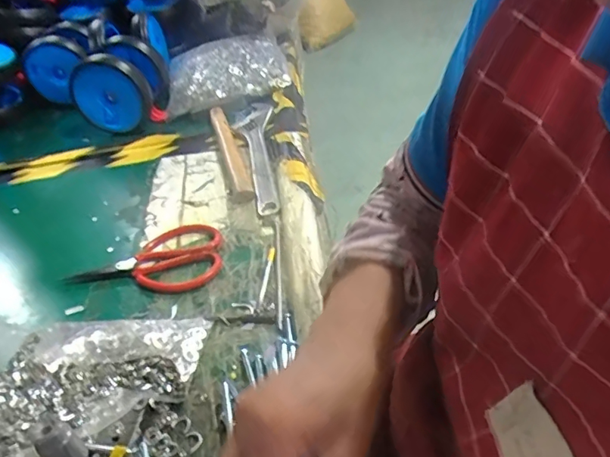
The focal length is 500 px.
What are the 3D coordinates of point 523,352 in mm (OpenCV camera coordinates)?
(105, 60, 241)

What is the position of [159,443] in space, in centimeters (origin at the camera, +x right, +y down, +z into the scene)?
(-12.3, 18.2, 42.2)

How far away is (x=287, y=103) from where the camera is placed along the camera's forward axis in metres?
0.853

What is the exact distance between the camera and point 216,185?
0.708 metres

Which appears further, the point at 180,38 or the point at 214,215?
the point at 180,38

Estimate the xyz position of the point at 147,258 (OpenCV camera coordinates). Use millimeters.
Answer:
(-189, 36, 602)

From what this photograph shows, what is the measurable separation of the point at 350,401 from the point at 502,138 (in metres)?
0.155

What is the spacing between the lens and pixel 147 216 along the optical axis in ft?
2.211

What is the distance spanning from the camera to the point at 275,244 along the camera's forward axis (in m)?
0.591

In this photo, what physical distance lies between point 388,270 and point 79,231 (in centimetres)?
47.8

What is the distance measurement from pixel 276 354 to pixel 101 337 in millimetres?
177

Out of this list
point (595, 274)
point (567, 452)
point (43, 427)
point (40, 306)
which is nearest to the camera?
point (595, 274)

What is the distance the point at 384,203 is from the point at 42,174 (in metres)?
0.651

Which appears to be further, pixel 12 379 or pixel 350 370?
pixel 12 379

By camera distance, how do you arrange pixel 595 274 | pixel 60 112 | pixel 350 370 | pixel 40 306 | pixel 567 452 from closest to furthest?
pixel 595 274 → pixel 567 452 → pixel 350 370 → pixel 40 306 → pixel 60 112

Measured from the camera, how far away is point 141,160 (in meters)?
0.813

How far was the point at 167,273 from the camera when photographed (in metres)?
0.581

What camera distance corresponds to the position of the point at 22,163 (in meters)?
0.834

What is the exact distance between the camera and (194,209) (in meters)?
0.668

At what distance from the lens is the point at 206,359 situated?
482 mm

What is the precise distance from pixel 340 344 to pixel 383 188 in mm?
180

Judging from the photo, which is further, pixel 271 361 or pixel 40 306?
pixel 40 306

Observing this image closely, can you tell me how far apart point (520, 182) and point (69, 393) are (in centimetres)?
42.2
